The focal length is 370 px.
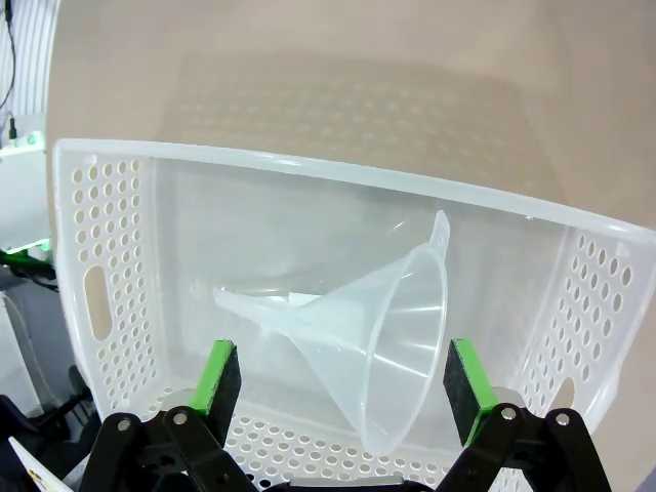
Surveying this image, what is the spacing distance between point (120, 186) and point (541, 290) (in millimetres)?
260

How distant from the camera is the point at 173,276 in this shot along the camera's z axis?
0.818 ft

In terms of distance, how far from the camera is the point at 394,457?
0.799 ft

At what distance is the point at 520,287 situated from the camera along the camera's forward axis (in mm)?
190

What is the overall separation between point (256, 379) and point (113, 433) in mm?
183

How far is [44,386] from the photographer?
6.850ft

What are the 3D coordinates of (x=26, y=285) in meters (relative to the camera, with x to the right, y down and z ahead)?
(-1.896, 0.198, 1.749)

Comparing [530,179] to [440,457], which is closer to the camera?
[530,179]

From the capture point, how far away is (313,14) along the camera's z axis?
0.174m

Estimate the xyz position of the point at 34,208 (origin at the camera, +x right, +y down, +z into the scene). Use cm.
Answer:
(-39.0, -5.9, 37.5)

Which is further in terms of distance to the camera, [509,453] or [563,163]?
[563,163]

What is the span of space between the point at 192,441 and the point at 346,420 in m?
0.185

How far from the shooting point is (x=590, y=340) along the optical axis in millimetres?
137

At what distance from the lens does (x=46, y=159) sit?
25.2 cm

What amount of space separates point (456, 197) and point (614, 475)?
0.307m

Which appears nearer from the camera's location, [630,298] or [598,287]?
[630,298]

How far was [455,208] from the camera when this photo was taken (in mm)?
188

